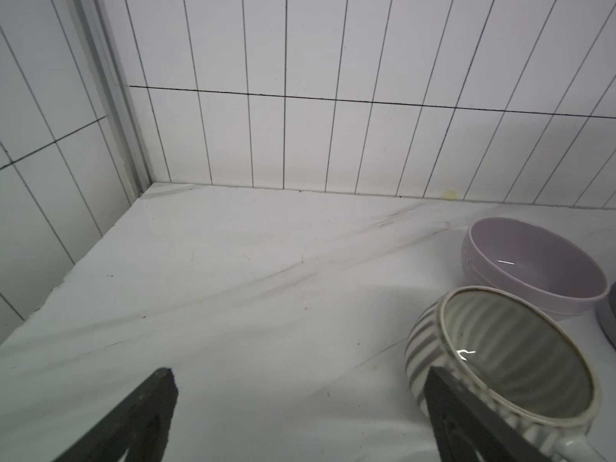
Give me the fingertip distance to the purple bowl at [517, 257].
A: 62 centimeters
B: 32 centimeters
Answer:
B
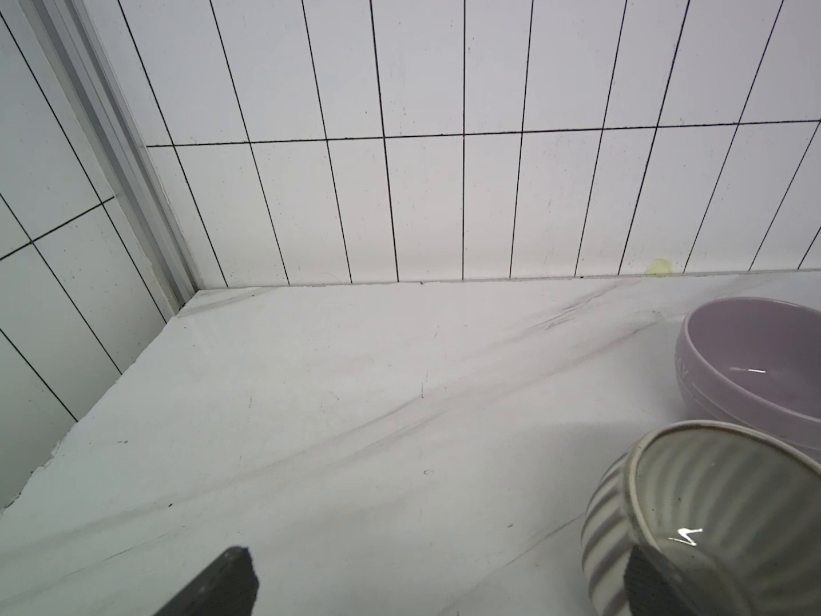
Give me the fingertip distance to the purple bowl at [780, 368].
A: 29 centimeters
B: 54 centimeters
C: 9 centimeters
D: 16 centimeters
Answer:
A
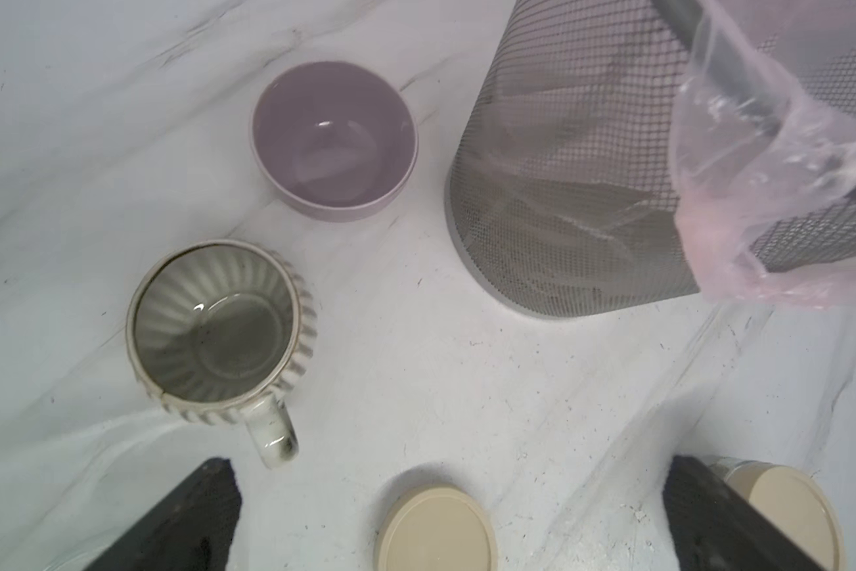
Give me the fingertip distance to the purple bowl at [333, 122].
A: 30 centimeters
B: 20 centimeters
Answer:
A
